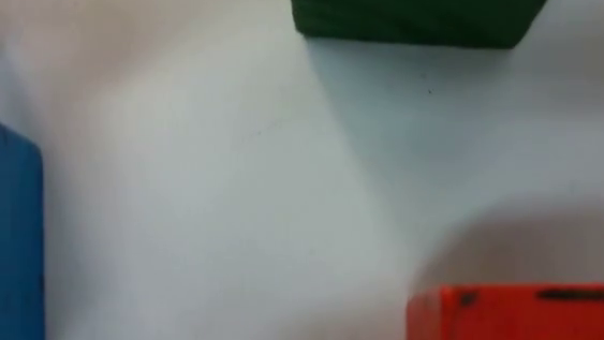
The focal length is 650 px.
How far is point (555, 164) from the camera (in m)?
0.137
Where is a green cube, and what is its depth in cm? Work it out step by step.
Location: (430, 4)
Edge pixels: (293, 6), (542, 6)
Size in pixels = 542 - 293 = 249 px
Real size: about 4.8 cm
Depth = focal length * real size / size in pixels = 650 * 4.8 / 249 = 12.5 cm
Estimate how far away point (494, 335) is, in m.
0.082
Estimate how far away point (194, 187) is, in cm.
13.6
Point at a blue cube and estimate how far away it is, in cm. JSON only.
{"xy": [23, 292], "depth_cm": 12.6}
